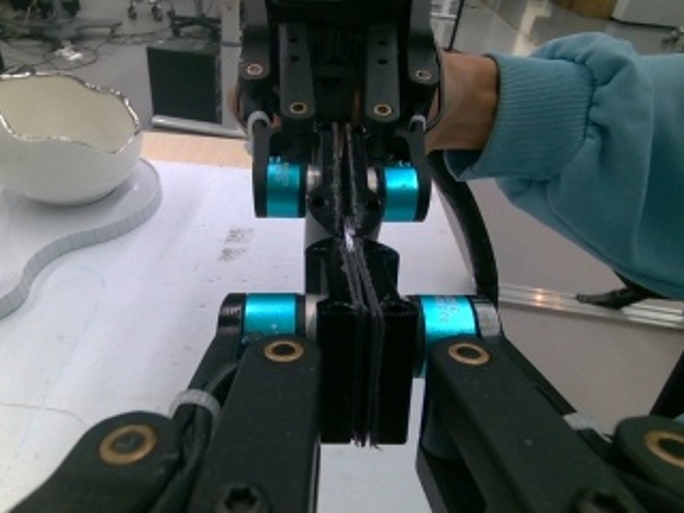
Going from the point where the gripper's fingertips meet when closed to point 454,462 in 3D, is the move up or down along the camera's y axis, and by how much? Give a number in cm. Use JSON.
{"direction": "down", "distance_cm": 2.7}

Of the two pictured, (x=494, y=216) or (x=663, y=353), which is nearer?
(x=663, y=353)

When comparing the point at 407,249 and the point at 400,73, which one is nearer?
the point at 400,73

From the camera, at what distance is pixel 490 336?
3.48 inches

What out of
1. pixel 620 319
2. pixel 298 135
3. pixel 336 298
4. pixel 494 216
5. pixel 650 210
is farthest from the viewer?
pixel 494 216

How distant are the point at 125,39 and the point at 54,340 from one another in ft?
11.870

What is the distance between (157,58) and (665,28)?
13.405 feet

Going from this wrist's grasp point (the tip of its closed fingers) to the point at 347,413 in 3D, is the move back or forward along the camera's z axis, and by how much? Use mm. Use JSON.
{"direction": "back", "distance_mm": 26}

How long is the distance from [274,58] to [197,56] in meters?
2.012

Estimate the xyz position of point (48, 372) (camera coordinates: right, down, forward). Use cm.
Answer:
(-18.7, 7.4, 27.8)

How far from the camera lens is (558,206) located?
0.946 ft

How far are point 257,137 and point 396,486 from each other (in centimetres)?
21.3

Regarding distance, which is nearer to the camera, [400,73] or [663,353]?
[400,73]

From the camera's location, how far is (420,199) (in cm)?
13.3

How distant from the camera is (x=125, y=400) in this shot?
10.72 inches

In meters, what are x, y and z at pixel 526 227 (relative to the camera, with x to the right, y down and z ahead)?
(0.683, -0.108, 1.789)

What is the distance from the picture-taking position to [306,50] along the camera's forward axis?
152mm

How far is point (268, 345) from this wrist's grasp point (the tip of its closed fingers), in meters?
0.042

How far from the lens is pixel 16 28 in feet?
9.874

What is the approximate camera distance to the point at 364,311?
3.36 inches

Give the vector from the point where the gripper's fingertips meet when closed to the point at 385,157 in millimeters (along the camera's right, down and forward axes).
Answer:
(13, -36, 29)

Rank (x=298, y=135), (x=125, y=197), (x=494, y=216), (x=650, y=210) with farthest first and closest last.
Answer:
(x=494, y=216) → (x=125, y=197) → (x=650, y=210) → (x=298, y=135)

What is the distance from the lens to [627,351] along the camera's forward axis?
4.430 feet

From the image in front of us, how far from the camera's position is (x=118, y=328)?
0.316 m

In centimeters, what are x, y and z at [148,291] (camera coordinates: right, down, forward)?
(-15.1, 2.8, 34.9)

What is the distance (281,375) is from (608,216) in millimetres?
268

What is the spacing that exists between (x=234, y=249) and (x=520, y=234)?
1.530m
